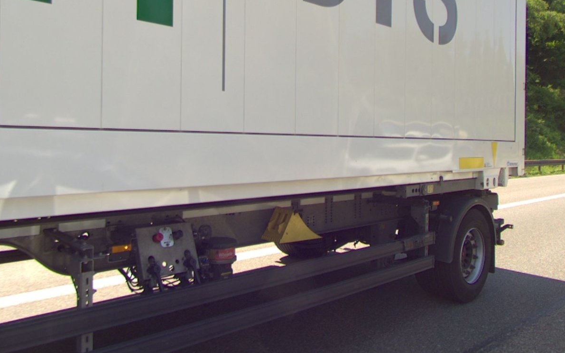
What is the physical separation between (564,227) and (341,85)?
7.51 meters

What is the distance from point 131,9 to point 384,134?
2049 millimetres

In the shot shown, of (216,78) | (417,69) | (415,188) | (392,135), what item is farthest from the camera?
(415,188)

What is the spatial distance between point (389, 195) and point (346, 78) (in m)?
1.73

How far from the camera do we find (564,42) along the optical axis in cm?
5565

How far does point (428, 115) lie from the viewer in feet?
12.9

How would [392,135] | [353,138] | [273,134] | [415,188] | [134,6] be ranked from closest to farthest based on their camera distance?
[134,6] < [273,134] < [353,138] < [392,135] < [415,188]

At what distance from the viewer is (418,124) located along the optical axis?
3824mm

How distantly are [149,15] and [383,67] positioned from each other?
192 cm

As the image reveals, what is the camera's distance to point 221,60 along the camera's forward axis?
2.43m

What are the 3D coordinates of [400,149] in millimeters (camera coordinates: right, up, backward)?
(891, 200, -3657)

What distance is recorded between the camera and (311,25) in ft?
9.52

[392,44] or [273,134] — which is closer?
[273,134]

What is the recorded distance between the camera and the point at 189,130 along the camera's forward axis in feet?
7.52

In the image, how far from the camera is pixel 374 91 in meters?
3.40

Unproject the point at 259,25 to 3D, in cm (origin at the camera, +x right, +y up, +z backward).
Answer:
(-13, 81, -257)

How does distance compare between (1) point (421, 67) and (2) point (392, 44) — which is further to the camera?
(1) point (421, 67)

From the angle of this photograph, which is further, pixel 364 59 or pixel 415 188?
pixel 415 188

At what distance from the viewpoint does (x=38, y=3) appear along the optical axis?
177 centimetres

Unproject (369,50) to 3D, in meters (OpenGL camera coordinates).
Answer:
(0.61, 0.86, -3.33)

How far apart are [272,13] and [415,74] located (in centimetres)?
160

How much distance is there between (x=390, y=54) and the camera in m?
3.51

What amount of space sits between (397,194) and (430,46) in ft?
4.44
